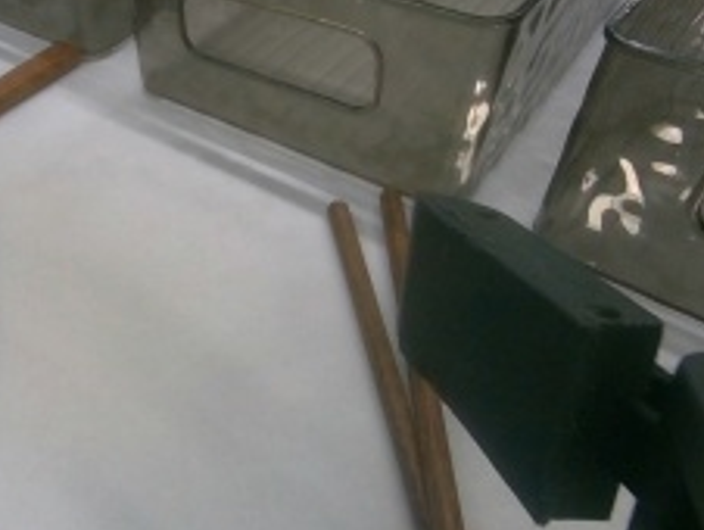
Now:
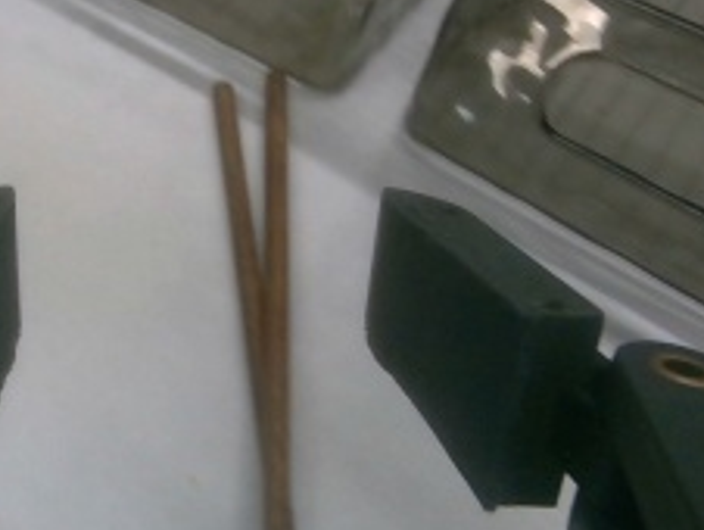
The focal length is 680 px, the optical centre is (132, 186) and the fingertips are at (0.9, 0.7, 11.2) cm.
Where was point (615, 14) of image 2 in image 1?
out of view
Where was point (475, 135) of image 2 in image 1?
[616, 246]
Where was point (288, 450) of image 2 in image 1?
out of view
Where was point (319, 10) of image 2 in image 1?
[435, 128]
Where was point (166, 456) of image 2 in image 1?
out of view
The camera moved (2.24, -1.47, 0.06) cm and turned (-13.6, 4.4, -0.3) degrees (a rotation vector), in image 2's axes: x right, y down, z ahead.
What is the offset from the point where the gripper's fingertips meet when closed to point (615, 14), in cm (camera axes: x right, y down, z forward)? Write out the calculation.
Same point in image 1: out of view, so can't triangulate
Depth by eye ≈ 15.1 cm
Right of the camera = (x - centre x) * depth / focal length = (615 - 132) * 15.1 / 680 = 10.7 cm
Down from the camera = (y - centre y) * depth / focal length = (14 - 186) * 15.1 / 680 = -3.8 cm
Offset = (right, down, depth) - fingertips = (10.7, -3.8, 15.1) - (0.9, 0.7, 11.2) = (9.8, -4.5, 3.9) cm
Between the fingers? no
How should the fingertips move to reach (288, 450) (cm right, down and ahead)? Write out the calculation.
Same point in image 1: out of view, so can't triangulate
Depth by eye ≈ 17.5 cm
Right of the camera = (x - centre x) * depth / focal length = (288 - 132) * 17.5 / 680 = 4.0 cm
Down from the camera = (y - centre y) * depth / focal length = (450 - 186) * 17.5 / 680 = 6.8 cm
Offset = (right, down, depth) - fingertips = (4.0, 6.8, 17.5) - (0.9, 0.7, 11.2) = (3.1, 6.1, 6.3) cm
Between the fingers? no
